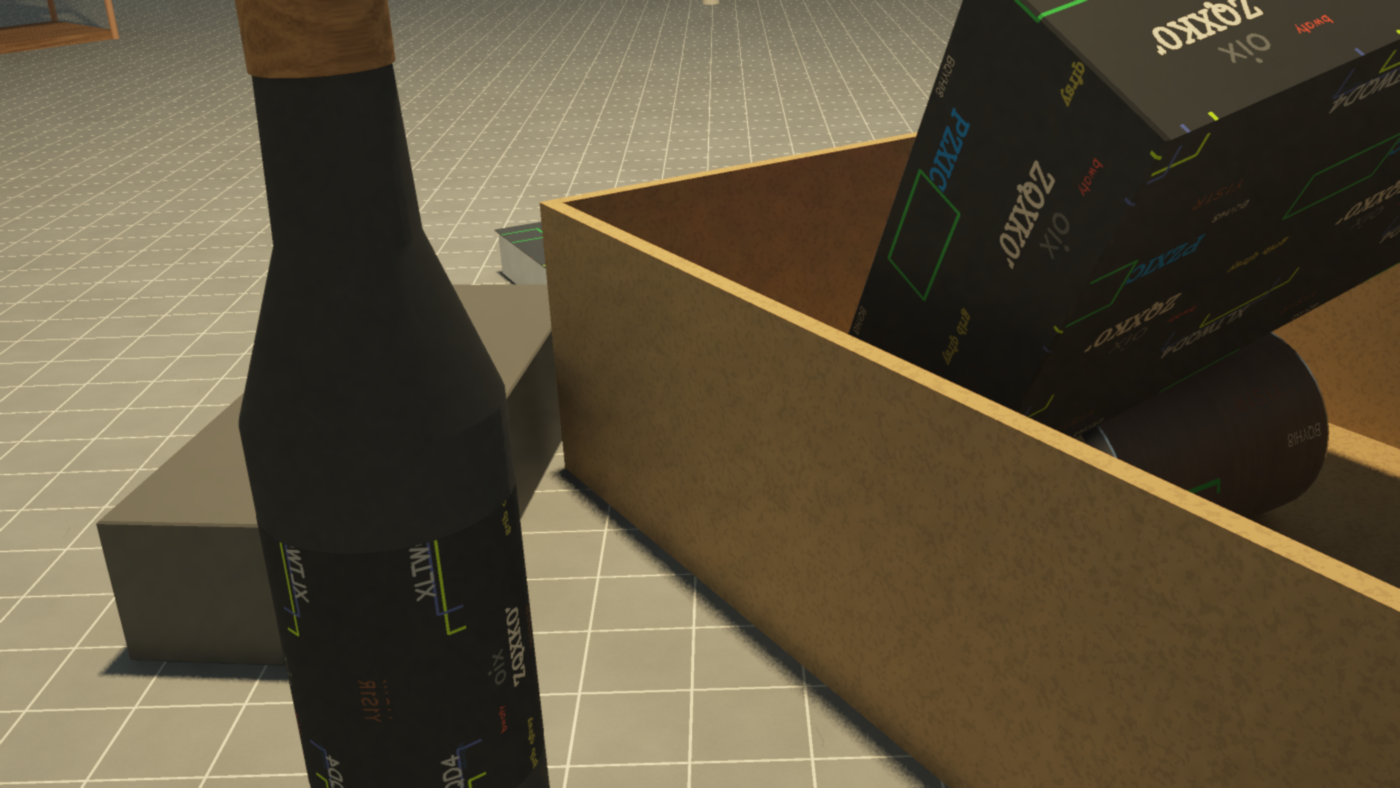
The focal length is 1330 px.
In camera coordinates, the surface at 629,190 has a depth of 55.2 cm.
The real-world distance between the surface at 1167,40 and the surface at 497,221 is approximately 71.8 cm.
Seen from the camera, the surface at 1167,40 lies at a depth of 30.5 cm.
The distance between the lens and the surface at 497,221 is 97.4 cm.
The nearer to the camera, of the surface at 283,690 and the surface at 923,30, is the surface at 283,690.
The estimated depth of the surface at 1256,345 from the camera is 48.0 cm.
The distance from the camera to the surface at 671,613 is 47.3 cm.
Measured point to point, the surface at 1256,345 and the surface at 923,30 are 137.4 cm apart.
